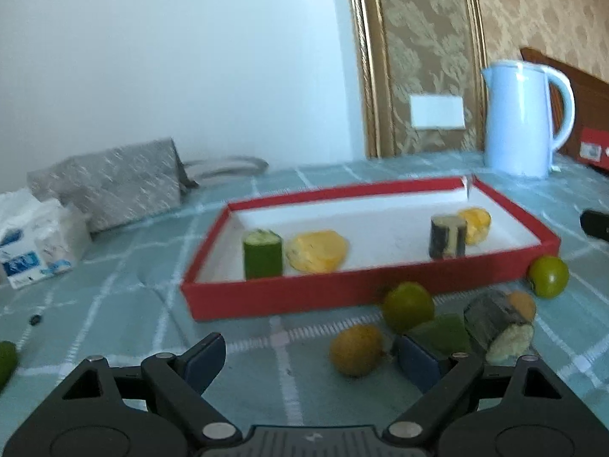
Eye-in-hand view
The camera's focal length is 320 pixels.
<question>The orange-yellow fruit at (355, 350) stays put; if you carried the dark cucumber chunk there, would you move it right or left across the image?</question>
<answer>left</answer>
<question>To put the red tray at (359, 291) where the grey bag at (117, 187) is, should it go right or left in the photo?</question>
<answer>left</answer>
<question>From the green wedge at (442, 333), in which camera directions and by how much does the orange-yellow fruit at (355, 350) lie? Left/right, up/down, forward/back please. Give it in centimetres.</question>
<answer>4.6 cm left, 0.9 cm down, 0.8 cm forward</answer>
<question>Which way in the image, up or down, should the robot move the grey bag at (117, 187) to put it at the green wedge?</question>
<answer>down</answer>
